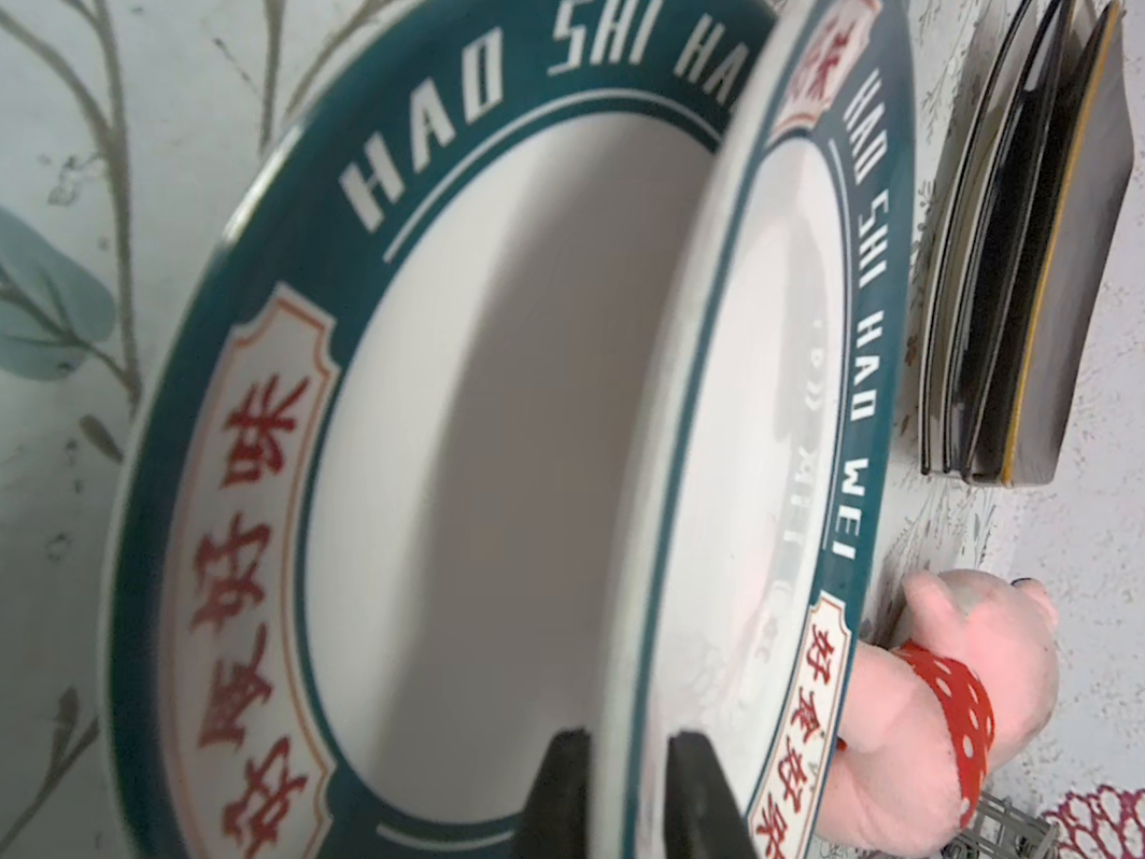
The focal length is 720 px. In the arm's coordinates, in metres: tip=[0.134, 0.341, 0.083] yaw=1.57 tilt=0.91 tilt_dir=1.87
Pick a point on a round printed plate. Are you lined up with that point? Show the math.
Round printed plate: pixel (380, 445)
Spot straight below the gripper: (419, 641)
Offset right in the image ≈ -0.006 m
Offset up in the image ≈ 0.035 m
Image right, in the arm's axes = (cos(yaw), sin(yaw)) = (cos(1.57), sin(1.57)) = (0.001, 1.000)
Image up, in the arm's axes = (-sin(yaw), cos(yaw)) = (-1.000, 0.001)
Move = offset right * image right + offset up * image up = -0.006 * (0.001, 1.000) + 0.035 * (-1.000, 0.001) = (-0.035, -0.006) m
Target = tip + move = (0.134, 0.341) + (-0.035, -0.006) = (0.099, 0.335) m
Length of the move = sqrt((-0.035)^2 + (-0.006)^2) = 0.036 m
Lined up (within 0.02 m)? 0.036 >= 0.02, so no
